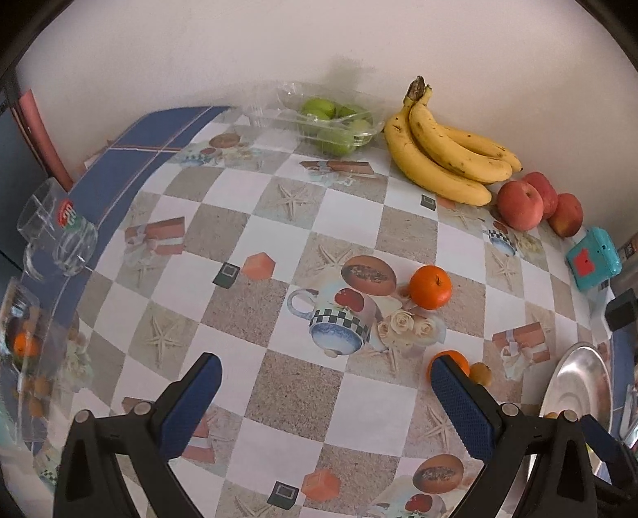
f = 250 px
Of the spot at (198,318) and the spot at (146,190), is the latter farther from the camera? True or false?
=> true
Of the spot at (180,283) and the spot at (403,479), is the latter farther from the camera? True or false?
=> false
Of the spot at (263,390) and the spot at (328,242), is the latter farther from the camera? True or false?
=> true
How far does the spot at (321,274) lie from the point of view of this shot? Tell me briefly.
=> I'd say 234 mm.
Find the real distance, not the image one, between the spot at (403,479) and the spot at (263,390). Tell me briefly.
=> Around 144 mm.
